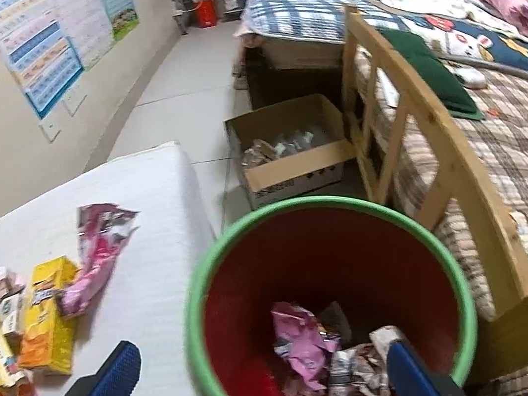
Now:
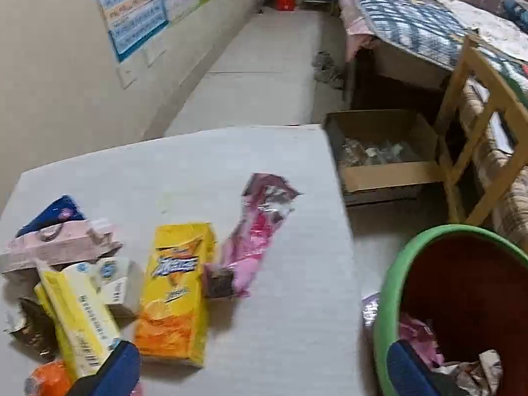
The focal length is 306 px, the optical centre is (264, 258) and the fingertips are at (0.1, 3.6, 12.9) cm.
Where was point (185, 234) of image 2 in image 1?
[50, 269]
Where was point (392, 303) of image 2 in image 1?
[193, 299]
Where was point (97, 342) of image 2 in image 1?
out of view
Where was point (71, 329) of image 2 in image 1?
out of view
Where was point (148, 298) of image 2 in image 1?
[28, 323]
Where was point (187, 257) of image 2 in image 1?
[50, 286]
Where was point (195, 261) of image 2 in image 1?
[54, 288]
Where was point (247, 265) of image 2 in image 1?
[80, 285]
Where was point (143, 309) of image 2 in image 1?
[25, 332]
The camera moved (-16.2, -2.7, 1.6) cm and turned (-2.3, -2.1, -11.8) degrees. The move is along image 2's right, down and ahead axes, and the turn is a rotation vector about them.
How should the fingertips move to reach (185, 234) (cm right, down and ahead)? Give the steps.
Match in image 1: (50, 269)
Lens distortion: too large to triangulate
Estimated depth ≈ 28.7 cm
Right of the camera ≈ -7.6 cm
Down from the camera ≈ -2.2 cm
Offset = (right, down, depth) - fingertips = (-7.6, -2.2, 28.7) - (0.1, 3.6, 12.9) = (-7.7, -5.8, 15.8) cm
If I closed now, would that point be between the fingertips? no
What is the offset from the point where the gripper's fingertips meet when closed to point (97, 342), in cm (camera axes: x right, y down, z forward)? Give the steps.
Match in image 1: out of view, so can't triangulate
Estimated depth ≈ 22.0 cm
Right of the camera ≈ -13.9 cm
Down from the camera ≈ 7.0 cm
Offset = (right, down, depth) - fingertips = (-13.9, 7.0, 22.0) - (0.1, 3.6, 12.9) = (-14.0, 3.4, 9.1) cm
If I closed now, would that point be between the fingertips? no
